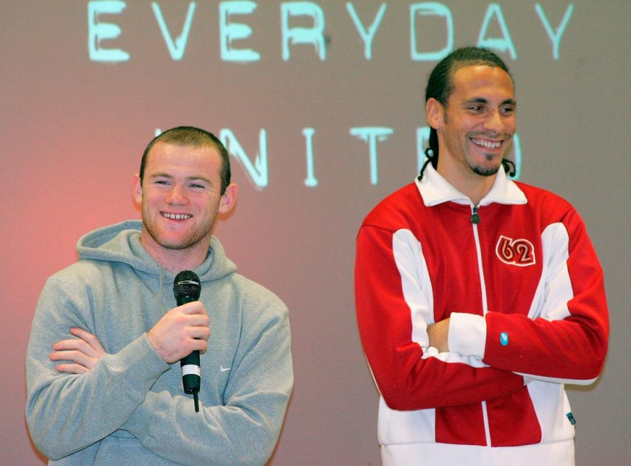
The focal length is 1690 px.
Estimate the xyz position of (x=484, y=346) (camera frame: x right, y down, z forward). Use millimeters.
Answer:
(441, 298, 4422)

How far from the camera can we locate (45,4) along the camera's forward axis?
6609mm

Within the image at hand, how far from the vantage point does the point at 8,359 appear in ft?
20.9

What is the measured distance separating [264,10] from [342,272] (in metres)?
1.09

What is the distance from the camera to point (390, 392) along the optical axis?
449 cm

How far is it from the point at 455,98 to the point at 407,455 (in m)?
1.19

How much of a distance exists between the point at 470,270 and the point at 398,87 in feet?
7.01

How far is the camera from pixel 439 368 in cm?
443

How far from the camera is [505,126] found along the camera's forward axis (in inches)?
200

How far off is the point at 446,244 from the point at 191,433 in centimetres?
103

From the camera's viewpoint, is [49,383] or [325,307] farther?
[325,307]

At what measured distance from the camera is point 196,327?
414 cm

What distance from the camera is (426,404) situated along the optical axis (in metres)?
4.46

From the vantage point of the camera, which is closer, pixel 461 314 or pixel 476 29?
pixel 461 314

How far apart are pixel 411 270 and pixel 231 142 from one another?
2.01m

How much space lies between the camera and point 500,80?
5.13 meters

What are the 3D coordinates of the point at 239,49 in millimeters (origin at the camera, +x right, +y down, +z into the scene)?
(-301, -727, 6699)

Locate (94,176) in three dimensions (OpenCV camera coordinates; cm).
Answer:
(-86, -22, 657)

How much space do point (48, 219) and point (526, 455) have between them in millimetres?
2632

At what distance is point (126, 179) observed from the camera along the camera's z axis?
6.59 metres

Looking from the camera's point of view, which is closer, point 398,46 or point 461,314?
point 461,314
